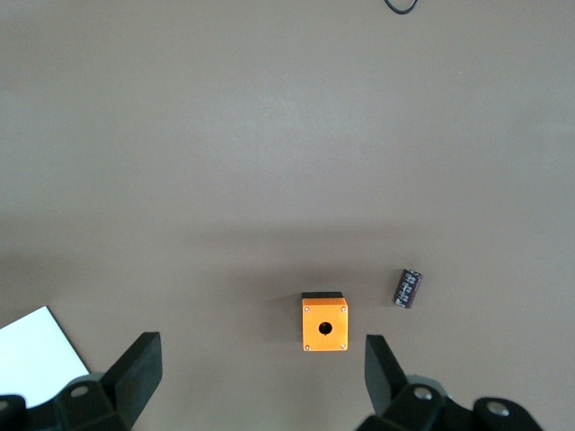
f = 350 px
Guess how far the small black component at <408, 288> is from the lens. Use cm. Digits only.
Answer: 58.5
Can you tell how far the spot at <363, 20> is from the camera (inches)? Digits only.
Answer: 21.6
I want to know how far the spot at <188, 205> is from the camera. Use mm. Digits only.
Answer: 589
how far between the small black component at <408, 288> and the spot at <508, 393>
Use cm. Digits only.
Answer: 29.6
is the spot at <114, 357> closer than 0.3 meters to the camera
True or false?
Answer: False.
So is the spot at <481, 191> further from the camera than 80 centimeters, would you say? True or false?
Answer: False.
